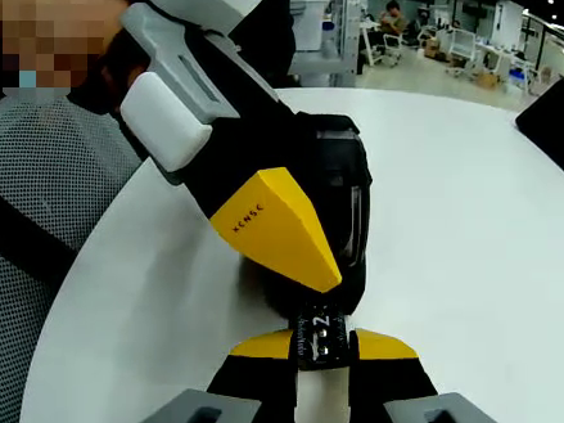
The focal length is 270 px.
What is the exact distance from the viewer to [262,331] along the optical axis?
0.461 ft

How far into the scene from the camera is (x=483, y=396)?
9.0 cm

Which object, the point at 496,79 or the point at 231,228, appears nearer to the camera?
the point at 231,228

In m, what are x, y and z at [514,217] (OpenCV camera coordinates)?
(0.208, 0.010, 0.181)

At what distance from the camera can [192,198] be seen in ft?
0.752

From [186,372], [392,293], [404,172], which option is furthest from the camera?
[404,172]

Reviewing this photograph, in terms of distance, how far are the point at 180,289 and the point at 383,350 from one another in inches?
4.98

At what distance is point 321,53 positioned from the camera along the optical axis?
0.904 metres

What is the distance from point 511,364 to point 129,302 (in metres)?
0.240

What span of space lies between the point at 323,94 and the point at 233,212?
0.392 m

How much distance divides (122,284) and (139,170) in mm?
154

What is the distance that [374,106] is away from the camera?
1.211 feet

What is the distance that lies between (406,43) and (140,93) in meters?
5.467

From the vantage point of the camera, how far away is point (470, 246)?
0.166 meters

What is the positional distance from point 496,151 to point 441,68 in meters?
4.167

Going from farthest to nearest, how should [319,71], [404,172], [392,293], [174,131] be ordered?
[319,71]
[404,172]
[392,293]
[174,131]

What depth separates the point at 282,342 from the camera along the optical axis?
9.2 centimetres

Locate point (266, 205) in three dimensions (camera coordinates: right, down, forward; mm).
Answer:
(-5, -2, 90)

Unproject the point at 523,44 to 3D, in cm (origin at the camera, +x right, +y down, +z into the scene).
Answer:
(432.5, -309.8, 276.9)

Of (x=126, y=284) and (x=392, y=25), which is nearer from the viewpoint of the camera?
(x=126, y=284)

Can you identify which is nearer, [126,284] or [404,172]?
[126,284]

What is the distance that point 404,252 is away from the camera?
0.170 metres

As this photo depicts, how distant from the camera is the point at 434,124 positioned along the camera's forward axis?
0.320 metres
